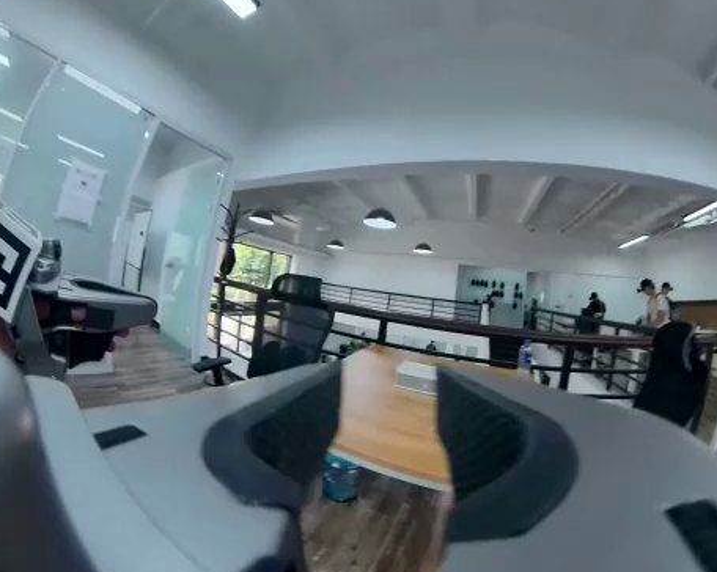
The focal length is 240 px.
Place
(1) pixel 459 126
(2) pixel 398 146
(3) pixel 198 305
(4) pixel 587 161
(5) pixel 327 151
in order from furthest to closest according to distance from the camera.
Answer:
(3) pixel 198 305 → (5) pixel 327 151 → (2) pixel 398 146 → (1) pixel 459 126 → (4) pixel 587 161

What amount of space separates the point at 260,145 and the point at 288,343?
8.118 ft

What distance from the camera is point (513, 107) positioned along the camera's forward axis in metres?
1.27

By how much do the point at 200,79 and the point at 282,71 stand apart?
1014 mm

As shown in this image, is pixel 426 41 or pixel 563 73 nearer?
pixel 563 73

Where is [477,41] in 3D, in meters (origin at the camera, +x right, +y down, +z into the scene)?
(1.069, -2.329, 1.372)

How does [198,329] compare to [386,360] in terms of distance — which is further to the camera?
[198,329]

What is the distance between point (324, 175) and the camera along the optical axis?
2.13 metres

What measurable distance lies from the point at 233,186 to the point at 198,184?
40.3cm

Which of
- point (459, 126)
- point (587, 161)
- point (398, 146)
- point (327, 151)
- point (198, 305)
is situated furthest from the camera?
point (198, 305)

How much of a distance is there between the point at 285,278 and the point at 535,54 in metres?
2.81

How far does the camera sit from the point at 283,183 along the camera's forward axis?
246.7 centimetres

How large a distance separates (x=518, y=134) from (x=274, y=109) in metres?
2.87

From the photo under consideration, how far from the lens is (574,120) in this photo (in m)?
1.05

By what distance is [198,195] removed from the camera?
2.37m

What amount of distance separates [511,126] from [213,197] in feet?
10.17

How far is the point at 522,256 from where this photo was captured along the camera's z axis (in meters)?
4.94

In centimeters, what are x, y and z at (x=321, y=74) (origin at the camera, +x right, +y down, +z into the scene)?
(-53.2, -248.4, 219.0)

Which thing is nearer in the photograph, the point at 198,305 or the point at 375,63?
the point at 375,63

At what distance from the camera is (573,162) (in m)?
1.08

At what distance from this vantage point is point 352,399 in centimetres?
84.7

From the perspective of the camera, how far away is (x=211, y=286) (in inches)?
101.51

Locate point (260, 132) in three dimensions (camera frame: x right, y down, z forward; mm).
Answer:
(-1324, -1906, 2600)
